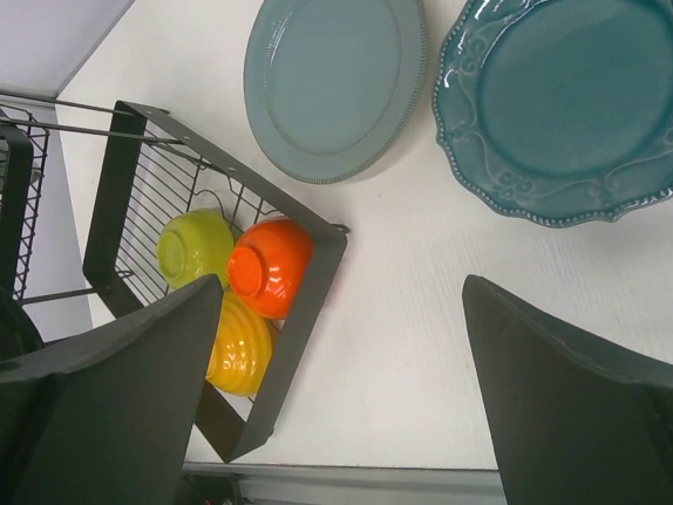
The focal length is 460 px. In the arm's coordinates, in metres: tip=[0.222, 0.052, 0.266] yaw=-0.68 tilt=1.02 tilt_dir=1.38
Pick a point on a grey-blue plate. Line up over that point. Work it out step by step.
Grey-blue plate: at (337, 56)
Going straight down, the gripper lands at: (543, 244)
Offset right in the picture ≈ -0.182 m
Offset up in the picture ≈ 0.176 m
Picture right, in the arm's axes = (cos(yaw), sin(yaw)) = (cos(-0.68), sin(-0.68)) = (0.778, -0.629)
Picture up, in the arm's axes = (-sin(yaw), cos(yaw)) = (0.629, 0.778)
Move = offset right · picture right + offset up · picture up = -0.182 · (0.778, -0.629) + 0.176 · (0.629, 0.778) = (-0.031, 0.251) m
Goal = tip + move = (0.222, 0.052) + (-0.031, 0.251) = (0.191, 0.303) m
Length of the move = √((-0.031)² + 0.251²) = 0.253 m
Lined up already (within 0.02 m)? 0.253 ≥ 0.02, so no
